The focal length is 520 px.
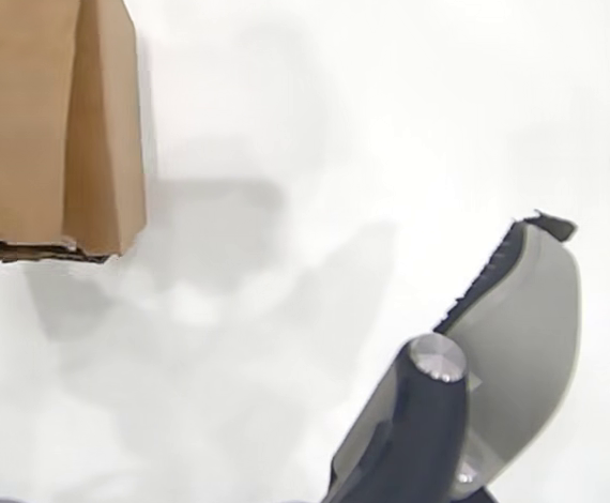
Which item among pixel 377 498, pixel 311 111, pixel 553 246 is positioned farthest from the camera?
pixel 311 111

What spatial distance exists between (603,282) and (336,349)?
0.345 feet

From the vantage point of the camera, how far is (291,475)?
8.73 inches

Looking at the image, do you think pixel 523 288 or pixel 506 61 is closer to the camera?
pixel 523 288

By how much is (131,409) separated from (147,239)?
71 millimetres

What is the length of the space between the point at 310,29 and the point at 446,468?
0.159 meters

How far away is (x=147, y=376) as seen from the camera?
205mm

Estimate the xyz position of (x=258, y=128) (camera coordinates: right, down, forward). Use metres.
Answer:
(-0.018, -0.047, 0.193)

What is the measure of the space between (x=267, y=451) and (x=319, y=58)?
0.157 metres

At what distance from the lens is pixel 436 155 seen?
20.6 centimetres

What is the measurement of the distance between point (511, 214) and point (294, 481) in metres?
0.135

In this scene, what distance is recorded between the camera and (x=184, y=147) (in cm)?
19.0

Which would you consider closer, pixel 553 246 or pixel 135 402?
pixel 553 246

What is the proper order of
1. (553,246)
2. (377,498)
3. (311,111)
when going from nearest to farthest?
(377,498) < (553,246) < (311,111)

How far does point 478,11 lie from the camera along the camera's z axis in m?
0.198

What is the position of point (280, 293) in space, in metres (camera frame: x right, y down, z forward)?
(-0.010, 0.016, 0.207)

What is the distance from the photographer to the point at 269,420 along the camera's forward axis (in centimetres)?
21.6

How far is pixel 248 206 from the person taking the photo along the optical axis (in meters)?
0.198

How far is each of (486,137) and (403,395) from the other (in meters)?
0.150

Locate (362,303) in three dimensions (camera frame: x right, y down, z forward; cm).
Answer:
(2.1, 1.9, 21.2)

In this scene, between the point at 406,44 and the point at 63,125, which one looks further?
the point at 406,44

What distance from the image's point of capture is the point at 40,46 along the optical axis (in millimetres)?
84

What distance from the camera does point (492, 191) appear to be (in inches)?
8.33
